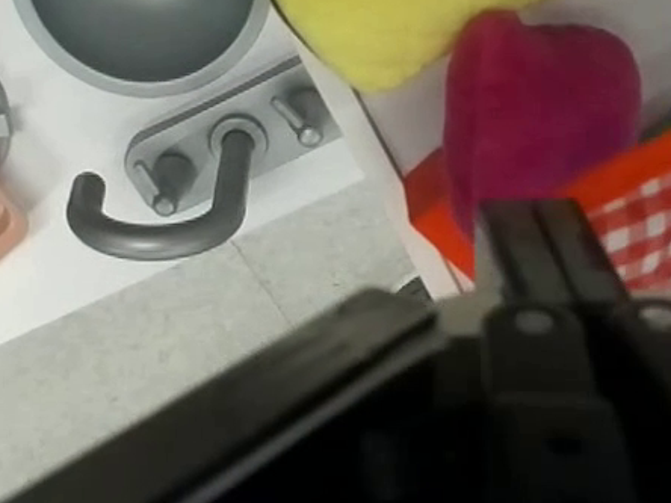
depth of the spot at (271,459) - 100 millimeters
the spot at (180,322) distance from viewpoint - 1375 millimeters
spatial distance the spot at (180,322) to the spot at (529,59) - 1155 millimeters
